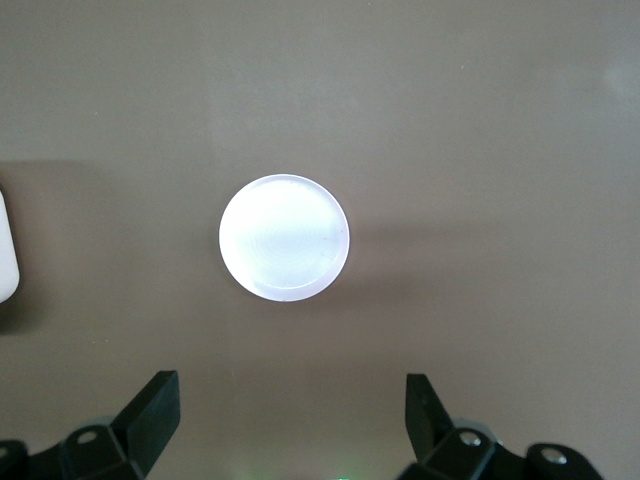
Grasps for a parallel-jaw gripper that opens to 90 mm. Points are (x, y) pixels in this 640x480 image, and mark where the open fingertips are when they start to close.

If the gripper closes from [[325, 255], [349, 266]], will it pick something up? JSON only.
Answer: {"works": true}

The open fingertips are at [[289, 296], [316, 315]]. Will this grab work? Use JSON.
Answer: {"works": false, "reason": "finger_hits_object"}

